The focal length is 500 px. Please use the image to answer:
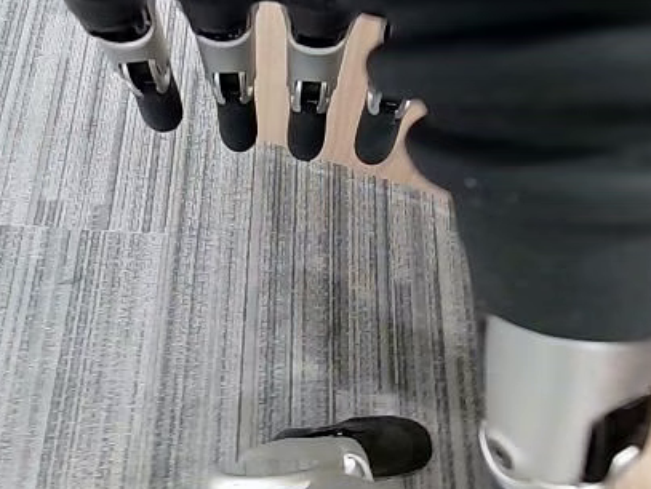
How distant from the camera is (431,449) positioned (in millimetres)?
603

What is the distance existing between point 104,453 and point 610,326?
0.61m

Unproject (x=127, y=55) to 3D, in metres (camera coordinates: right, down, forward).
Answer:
(-0.053, -0.051, 0.133)

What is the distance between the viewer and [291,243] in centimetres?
67.4

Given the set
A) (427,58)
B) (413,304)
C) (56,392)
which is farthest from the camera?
(413,304)

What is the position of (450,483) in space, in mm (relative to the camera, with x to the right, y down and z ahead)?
(145, 282, 597)

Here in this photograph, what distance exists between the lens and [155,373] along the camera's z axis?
1.941 ft

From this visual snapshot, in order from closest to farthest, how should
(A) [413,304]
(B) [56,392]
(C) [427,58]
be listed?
(C) [427,58]
(B) [56,392]
(A) [413,304]

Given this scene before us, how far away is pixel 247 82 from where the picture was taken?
0.551 ft

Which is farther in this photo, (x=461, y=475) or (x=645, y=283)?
(x=461, y=475)

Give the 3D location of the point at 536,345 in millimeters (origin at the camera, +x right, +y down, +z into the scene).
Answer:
(31, 15, 78)

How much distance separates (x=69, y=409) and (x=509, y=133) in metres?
0.64

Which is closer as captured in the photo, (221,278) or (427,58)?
(427,58)

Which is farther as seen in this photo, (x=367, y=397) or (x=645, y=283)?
(x=367, y=397)

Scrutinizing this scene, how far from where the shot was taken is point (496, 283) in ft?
0.25

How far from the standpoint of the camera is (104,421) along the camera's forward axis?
1.854ft

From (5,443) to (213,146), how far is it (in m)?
0.46

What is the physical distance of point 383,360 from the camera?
0.64 metres

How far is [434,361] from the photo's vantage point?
644mm

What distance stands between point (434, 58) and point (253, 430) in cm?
58.4

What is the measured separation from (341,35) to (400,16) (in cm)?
8.4

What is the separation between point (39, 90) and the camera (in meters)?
0.71

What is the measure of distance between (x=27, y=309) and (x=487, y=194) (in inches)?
26.42
